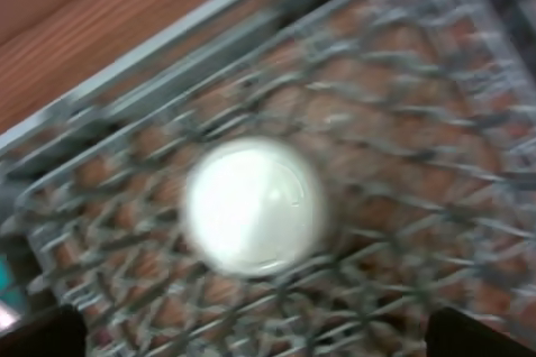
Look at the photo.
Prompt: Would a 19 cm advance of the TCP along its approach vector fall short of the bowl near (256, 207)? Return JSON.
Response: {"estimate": false}

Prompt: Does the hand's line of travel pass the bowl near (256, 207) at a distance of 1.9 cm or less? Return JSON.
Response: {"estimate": false}

